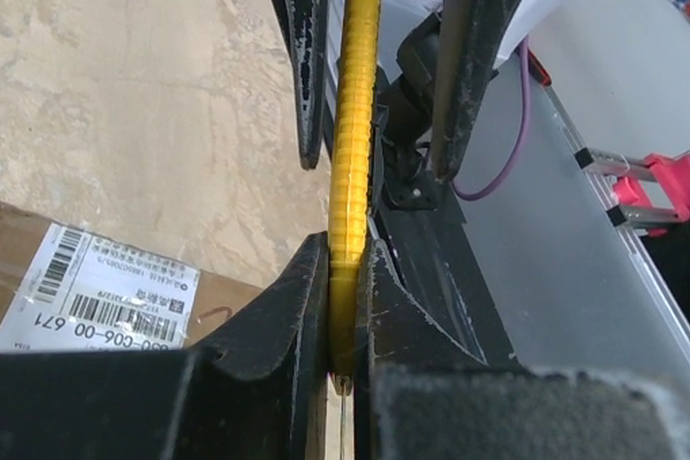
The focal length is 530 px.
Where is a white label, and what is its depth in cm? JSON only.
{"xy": [91, 293], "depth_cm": 24.2}
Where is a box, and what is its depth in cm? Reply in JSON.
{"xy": [25, 282], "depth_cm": 22.7}
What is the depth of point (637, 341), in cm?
69.1
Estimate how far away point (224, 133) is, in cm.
44.7
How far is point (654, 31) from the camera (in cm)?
232.9
